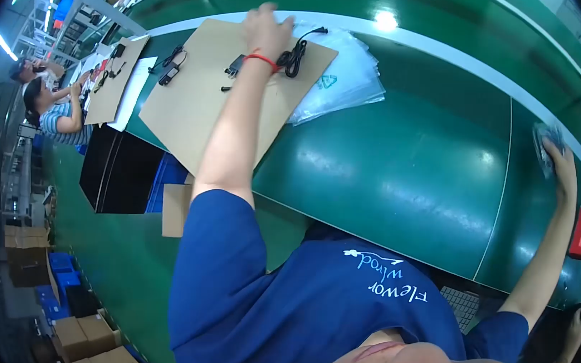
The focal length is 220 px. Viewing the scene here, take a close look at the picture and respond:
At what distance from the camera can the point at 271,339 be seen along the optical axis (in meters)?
0.145

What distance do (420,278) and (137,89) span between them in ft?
3.102

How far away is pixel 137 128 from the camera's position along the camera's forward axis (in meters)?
0.576

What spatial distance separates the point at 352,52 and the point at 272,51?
7.44 inches

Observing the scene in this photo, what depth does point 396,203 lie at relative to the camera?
33.7 cm

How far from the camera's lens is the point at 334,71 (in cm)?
38.5

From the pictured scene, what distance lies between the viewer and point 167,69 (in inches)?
20.49

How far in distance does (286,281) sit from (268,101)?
0.339 metres

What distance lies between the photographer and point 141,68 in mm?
612

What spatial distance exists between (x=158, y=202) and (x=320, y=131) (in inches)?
46.22

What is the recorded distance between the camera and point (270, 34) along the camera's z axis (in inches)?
11.35

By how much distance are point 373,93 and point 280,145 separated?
0.654 ft

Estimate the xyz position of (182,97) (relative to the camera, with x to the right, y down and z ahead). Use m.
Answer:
(-0.297, -0.233, 0.522)

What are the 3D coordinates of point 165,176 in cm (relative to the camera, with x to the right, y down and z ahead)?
(-74.3, -3.5, 115.9)

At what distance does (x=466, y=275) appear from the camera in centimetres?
27.8

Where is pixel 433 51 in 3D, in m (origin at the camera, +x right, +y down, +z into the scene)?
(0.306, -0.283, 0.336)

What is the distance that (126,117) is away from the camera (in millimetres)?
605

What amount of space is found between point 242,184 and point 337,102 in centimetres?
22.5
